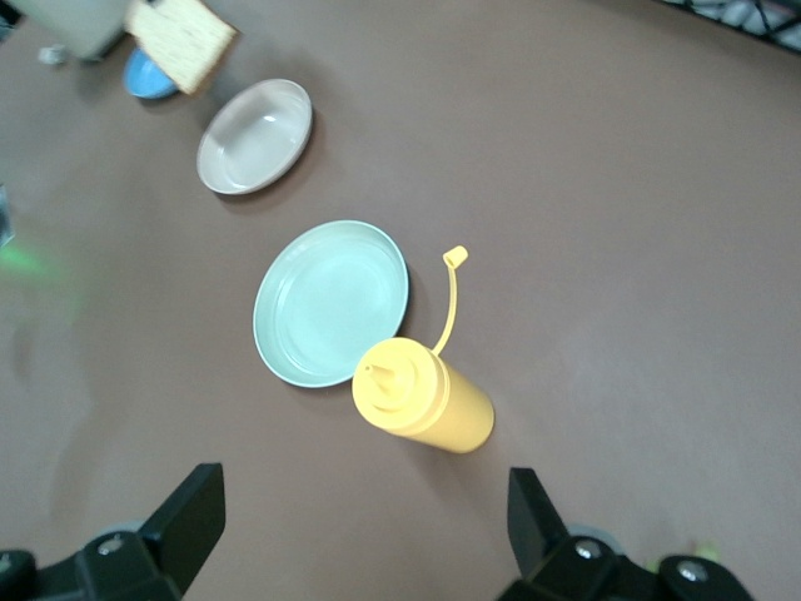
In your own frame, how far and which ways do you need to move to touch the plate @ (332, 297)? A rough figure will do.
3 inches to the left, 1 inch up and 16 inches forward, gripper frame.
